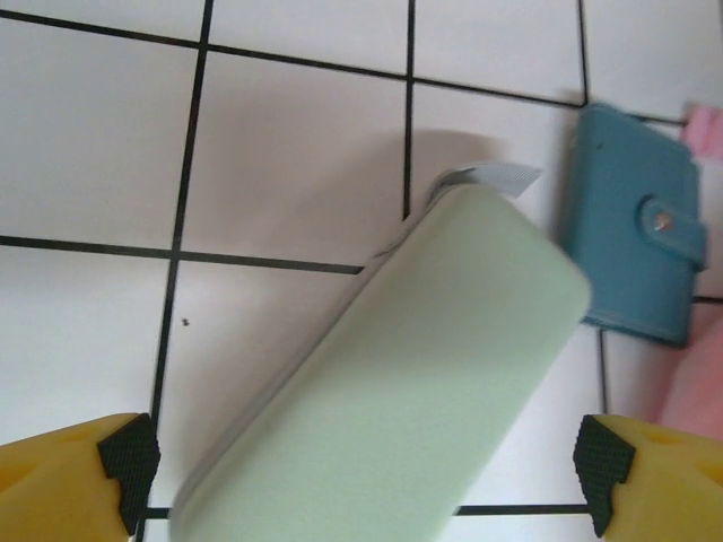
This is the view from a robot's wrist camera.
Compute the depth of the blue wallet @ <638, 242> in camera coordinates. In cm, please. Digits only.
21.1
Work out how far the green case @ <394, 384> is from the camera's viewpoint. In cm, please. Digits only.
15.1
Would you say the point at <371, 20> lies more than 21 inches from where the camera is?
no
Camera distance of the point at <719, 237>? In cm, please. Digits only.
23.9
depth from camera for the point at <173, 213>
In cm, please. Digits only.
18.9
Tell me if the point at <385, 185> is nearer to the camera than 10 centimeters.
no
